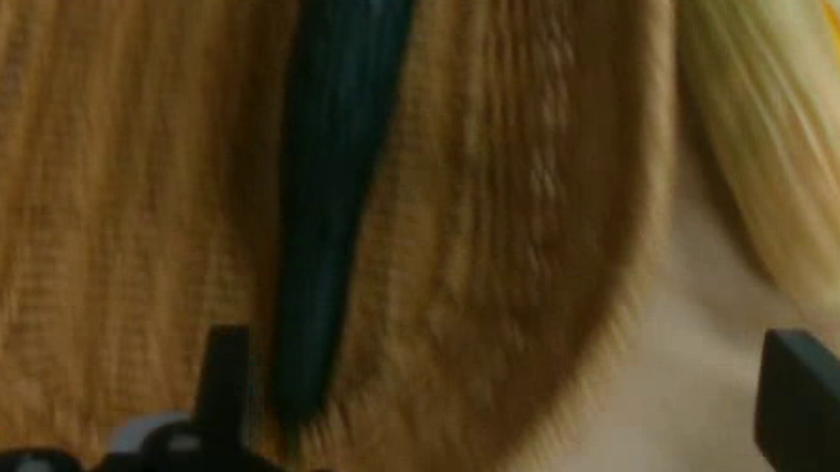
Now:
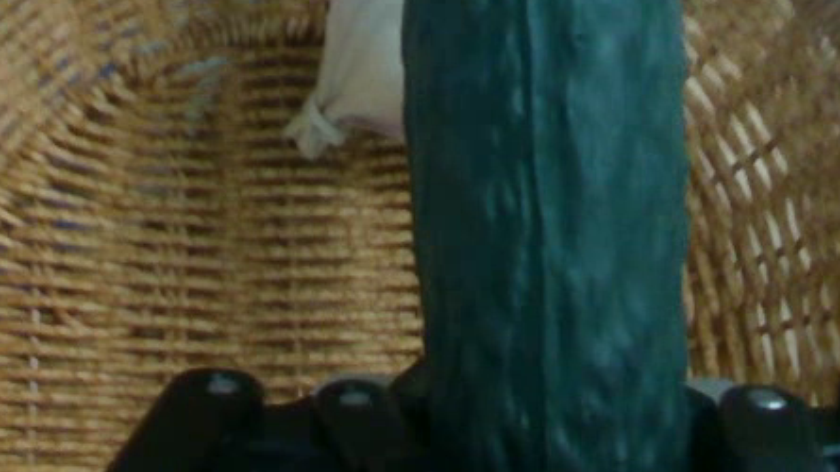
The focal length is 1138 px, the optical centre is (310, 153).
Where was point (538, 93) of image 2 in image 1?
out of view
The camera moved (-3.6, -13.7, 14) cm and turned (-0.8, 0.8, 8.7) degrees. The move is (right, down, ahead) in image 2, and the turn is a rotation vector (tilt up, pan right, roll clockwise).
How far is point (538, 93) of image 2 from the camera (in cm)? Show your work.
Same point in image 1: out of view, so can't triangulate
Depth by eye ~ 12.0 cm
